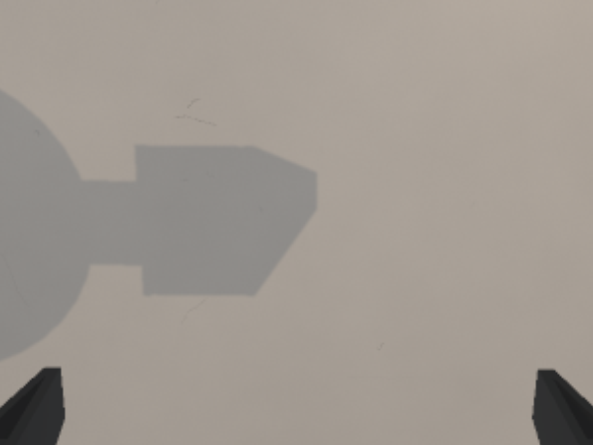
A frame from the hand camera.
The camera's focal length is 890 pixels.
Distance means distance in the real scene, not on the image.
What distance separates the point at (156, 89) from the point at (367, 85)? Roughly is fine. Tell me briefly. They're about 6 centimeters apart.
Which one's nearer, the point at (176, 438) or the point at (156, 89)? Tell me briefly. That's the point at (156, 89).
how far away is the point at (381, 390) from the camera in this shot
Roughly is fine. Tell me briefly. Maybe 27 centimeters.
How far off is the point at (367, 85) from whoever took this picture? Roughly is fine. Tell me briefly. Estimated at 23 centimeters.
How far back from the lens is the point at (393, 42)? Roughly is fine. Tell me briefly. Its depth is about 23 centimeters.
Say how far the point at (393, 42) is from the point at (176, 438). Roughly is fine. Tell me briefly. roughly 14 centimeters
